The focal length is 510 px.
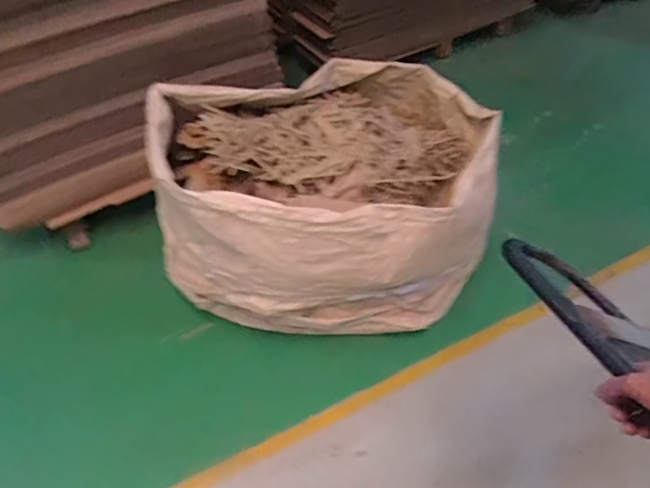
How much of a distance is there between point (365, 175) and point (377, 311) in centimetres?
46.4

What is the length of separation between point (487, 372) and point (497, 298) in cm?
29.6

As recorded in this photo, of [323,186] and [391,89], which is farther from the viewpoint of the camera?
[391,89]

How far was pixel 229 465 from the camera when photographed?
1527mm

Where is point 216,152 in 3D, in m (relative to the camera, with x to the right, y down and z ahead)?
(-0.332, -0.279, 1.559)

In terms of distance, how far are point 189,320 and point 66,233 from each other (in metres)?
0.65

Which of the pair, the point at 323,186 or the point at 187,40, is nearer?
the point at 323,186

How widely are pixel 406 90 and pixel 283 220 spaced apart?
87.7 centimetres

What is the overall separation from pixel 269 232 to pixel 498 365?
821mm

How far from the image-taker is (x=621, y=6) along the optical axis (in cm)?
229.0

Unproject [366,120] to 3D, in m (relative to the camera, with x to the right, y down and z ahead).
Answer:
(0.140, -0.416, 1.735)

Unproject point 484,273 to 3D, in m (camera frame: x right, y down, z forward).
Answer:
(0.551, 0.101, 1.807)

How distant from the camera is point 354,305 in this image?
5.527 feet

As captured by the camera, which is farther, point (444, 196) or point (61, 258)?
point (61, 258)

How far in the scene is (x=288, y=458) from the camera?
59.60 inches

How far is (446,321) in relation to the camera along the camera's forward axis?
73.91 inches

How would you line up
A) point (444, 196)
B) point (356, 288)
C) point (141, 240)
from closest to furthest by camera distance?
1. point (356, 288)
2. point (444, 196)
3. point (141, 240)

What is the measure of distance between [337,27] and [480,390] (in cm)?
188.2

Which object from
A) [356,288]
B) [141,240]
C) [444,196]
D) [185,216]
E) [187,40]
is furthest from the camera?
[141,240]

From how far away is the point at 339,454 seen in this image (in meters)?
1.49

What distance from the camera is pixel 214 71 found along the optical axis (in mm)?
2114

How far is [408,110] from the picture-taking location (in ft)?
6.62

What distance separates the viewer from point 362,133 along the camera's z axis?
1684 mm
